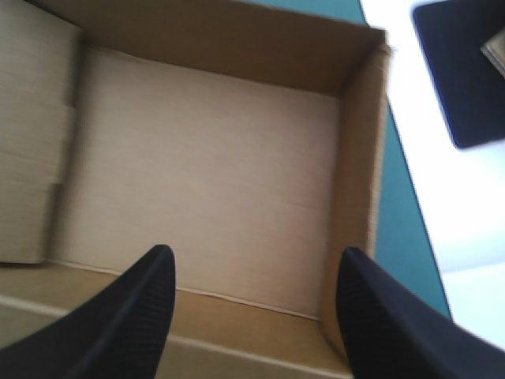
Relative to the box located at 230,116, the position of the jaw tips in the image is lower.
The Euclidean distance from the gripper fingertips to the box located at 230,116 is 223 millimeters.
